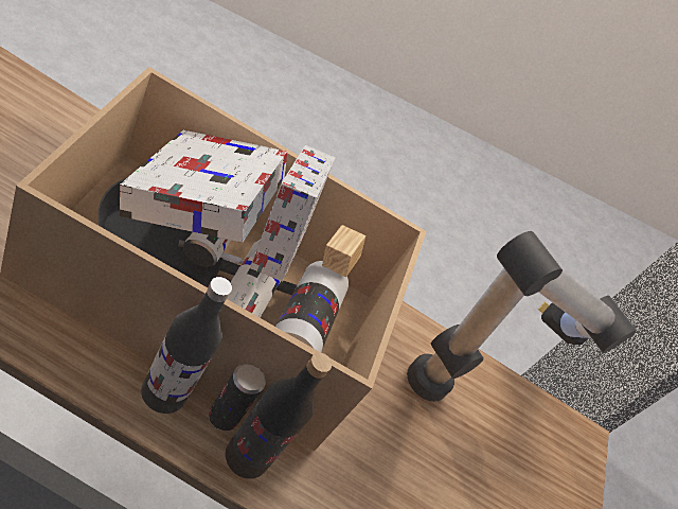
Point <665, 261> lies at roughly 218.5 cm from the camera.
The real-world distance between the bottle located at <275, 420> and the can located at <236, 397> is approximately 10.9 cm.
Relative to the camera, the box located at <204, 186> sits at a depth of 119.2 cm.
